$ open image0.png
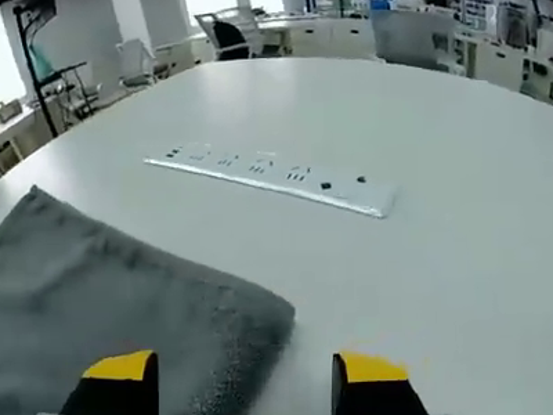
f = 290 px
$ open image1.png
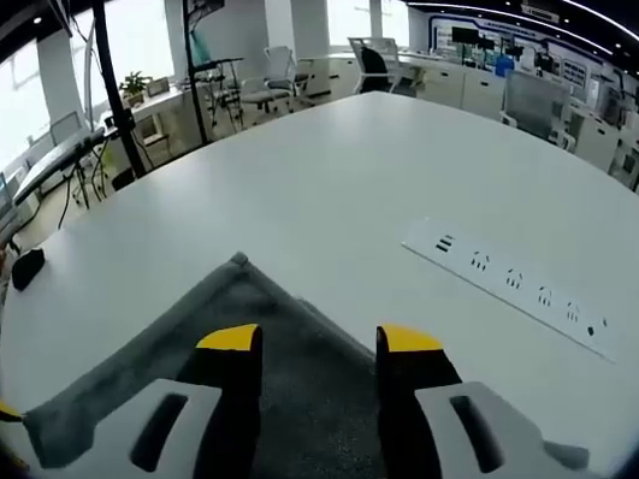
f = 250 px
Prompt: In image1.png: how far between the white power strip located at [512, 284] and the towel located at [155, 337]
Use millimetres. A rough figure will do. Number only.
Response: 317

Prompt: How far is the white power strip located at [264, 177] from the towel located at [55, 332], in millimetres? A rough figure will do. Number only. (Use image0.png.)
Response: 224

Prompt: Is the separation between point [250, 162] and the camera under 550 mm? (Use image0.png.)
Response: yes

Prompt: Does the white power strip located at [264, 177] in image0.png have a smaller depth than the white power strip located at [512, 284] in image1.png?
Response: no

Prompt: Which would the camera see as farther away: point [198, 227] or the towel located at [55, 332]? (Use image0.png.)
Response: point [198, 227]

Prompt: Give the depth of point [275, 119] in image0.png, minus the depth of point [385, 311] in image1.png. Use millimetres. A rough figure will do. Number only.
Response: 200

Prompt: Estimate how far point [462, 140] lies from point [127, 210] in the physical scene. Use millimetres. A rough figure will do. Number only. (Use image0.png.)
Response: 395

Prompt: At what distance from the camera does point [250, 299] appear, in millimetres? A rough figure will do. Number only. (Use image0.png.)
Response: 163

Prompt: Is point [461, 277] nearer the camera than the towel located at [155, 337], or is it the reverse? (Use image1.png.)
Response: towel located at [155, 337]

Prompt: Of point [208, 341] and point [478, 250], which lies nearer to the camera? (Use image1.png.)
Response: point [208, 341]

